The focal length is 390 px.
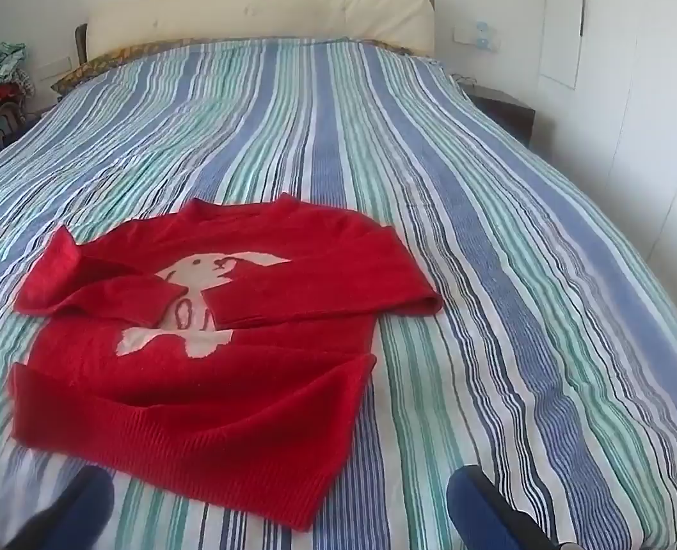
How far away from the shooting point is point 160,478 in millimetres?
236

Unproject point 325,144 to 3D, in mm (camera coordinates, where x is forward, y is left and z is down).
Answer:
(825, 20, -284)

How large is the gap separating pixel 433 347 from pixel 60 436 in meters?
0.355

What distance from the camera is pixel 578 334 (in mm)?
413

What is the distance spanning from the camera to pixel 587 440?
11.74 inches

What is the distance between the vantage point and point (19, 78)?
1.556 meters

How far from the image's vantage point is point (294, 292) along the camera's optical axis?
1.361 ft

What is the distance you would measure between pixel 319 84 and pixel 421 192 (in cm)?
92.1

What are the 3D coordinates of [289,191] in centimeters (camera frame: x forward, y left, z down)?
(61.8, 7.4, -13.4)

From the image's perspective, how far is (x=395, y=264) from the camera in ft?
1.458

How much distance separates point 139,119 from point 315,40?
84.4 centimetres

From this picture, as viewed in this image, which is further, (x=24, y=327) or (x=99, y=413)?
(x=24, y=327)

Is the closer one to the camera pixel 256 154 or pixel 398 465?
pixel 398 465

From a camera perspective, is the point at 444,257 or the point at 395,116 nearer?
the point at 444,257

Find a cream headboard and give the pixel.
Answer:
(260, 11)

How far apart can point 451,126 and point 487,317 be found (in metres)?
0.764

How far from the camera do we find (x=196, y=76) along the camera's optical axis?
4.571 ft

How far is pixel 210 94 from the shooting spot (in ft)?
4.269

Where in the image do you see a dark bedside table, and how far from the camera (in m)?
(503,107), 1.660 m
